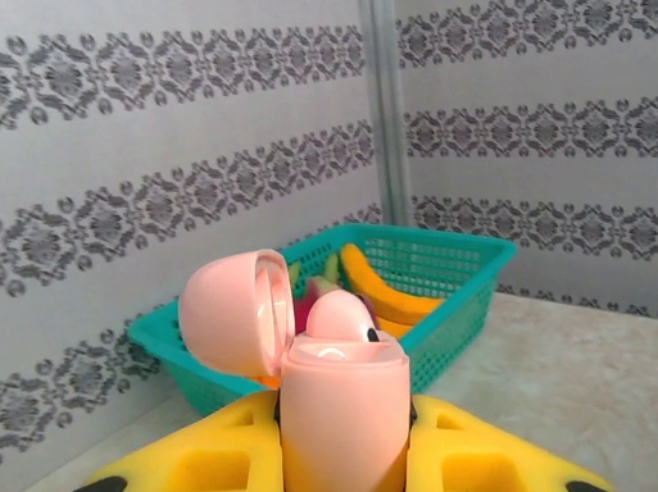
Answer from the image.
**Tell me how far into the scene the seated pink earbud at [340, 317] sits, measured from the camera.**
3.8 inches.

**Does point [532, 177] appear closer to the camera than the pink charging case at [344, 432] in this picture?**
Nope.

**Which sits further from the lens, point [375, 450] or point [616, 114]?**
Point [616, 114].

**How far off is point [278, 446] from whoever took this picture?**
2.8 inches.

